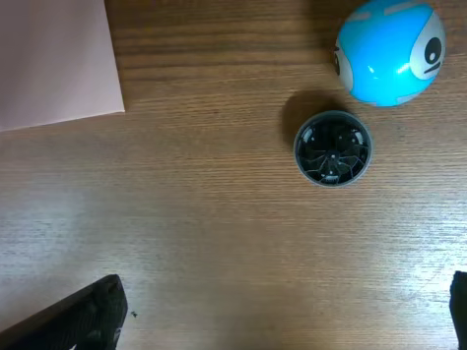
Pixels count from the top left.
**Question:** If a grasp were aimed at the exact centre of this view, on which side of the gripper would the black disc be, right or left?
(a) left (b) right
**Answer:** (b)

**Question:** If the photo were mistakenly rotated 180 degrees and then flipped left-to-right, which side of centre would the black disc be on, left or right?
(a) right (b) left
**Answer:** (a)

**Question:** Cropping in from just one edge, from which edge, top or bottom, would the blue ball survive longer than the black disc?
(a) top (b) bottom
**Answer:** (b)

